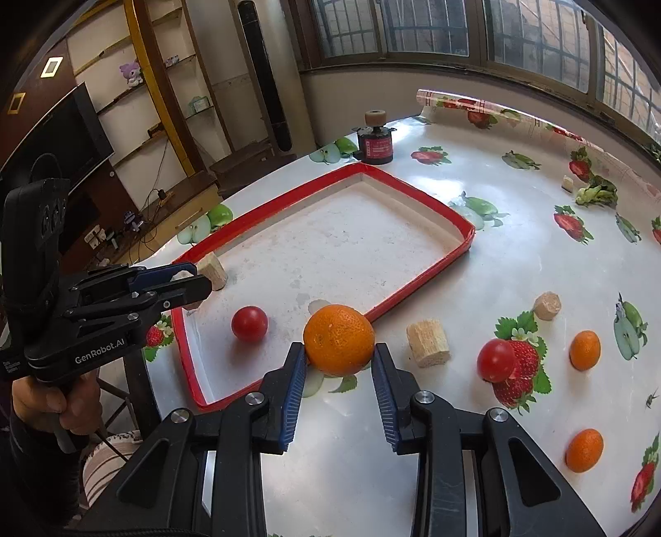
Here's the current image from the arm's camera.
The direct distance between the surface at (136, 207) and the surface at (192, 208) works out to 601 millimeters.
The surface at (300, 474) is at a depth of 145 millimeters.
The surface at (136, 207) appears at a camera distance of 1493 millimeters.
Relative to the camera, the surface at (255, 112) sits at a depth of 1690 millimeters.
